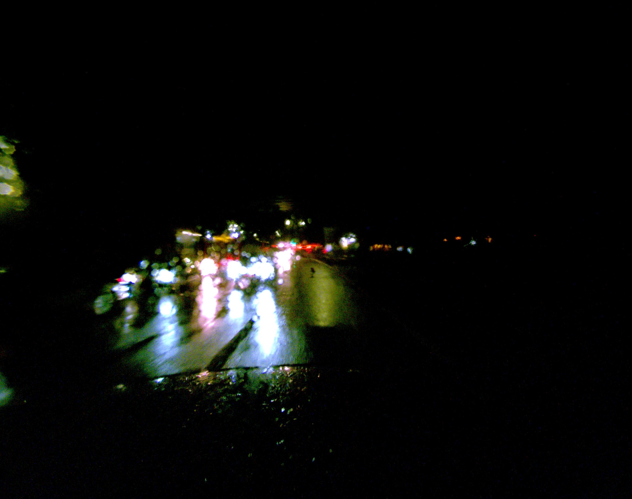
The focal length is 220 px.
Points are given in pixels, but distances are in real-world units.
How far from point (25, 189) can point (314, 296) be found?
12.5 metres

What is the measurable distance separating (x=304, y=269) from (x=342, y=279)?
7.43 meters

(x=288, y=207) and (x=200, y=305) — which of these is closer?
(x=200, y=305)

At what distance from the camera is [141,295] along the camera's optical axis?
8.63m

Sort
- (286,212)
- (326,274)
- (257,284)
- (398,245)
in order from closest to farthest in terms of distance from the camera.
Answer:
(257,284)
(326,274)
(286,212)
(398,245)

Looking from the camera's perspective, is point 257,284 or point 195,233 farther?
point 195,233

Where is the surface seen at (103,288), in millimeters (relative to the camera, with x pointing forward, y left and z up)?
(5918, 5712, -968)

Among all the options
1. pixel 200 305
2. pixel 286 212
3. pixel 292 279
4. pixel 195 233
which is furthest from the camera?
pixel 195 233

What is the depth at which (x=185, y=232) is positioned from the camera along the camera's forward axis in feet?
61.4

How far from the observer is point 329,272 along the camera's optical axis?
1601cm

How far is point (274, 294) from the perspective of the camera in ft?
28.5

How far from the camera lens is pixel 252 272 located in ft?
34.1

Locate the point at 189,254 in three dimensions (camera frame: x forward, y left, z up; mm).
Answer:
(20270, 11707, -275)

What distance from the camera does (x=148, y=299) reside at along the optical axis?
28.4 feet

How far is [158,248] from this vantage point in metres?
16.5

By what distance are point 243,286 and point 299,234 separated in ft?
189

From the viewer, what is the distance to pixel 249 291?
33.1 feet

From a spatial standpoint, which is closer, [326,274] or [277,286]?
[277,286]

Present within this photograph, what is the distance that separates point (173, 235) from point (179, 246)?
3.95ft

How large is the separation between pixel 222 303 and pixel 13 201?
9.37m

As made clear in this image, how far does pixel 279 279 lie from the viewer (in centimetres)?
1336

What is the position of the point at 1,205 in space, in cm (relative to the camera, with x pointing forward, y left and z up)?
(830, 1182, 174)

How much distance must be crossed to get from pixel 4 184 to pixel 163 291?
7.01m
